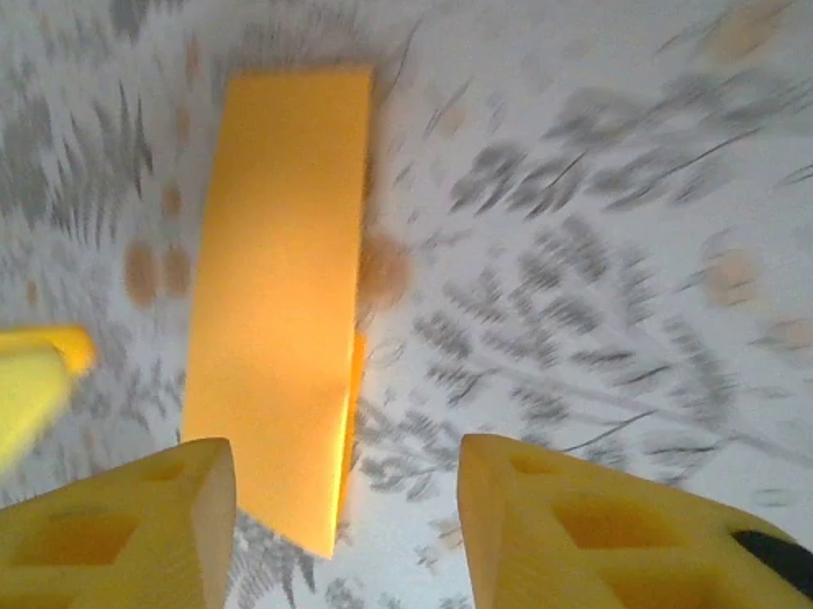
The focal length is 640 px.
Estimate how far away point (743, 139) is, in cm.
16.2
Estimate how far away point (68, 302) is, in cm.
45.7
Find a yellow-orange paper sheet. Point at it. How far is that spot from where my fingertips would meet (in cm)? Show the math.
Where the fingertips would meet: pixel (347, 467), depth ≈ 9.3 cm
Yellow-orange paper sheet: pixel (274, 342), depth ≈ 27.6 cm
Forward = object depth − fingertip depth = 27.6 − 9.3 = 18.3 cm
Right of the fingertips ≈ -2.9 cm
Down from the fingertips ≈ 1.6 cm
Distance = √(forward² + right² + down²) = √(18.3² + (-2.9)² + 1.6²) = 18.6 cm
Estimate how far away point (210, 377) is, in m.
0.307
